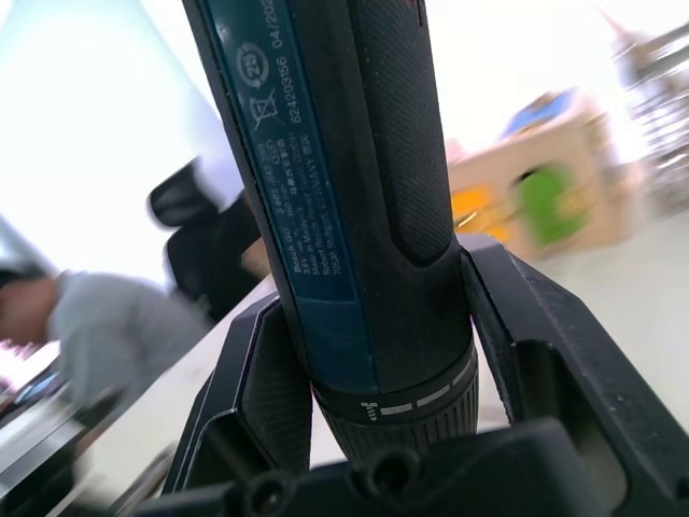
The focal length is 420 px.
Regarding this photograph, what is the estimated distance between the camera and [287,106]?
59mm

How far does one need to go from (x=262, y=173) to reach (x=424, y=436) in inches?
2.30

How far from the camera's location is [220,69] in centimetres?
6.1

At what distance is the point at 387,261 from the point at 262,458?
0.036 meters

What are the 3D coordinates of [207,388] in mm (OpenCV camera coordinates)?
(-22, 22, 68)

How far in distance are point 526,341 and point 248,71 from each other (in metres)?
0.054

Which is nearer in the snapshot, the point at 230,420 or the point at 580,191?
the point at 230,420

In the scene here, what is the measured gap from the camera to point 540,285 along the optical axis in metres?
0.068

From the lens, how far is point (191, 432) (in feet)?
0.201

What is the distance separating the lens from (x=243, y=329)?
8.0 cm

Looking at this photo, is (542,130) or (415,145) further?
(542,130)

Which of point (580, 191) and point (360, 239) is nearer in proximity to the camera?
point (360, 239)

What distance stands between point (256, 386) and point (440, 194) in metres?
0.044

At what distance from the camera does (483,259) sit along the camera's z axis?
0.076 meters

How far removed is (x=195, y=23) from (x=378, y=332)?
5.7cm

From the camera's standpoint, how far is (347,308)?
6.9 cm

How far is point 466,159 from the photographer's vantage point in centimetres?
35.4

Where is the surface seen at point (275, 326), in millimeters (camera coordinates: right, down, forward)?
(-13, 14, 80)

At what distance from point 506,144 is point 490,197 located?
4.6 cm

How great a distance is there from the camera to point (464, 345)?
8.0cm

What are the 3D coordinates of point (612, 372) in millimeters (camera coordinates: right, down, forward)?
(35, 15, 55)
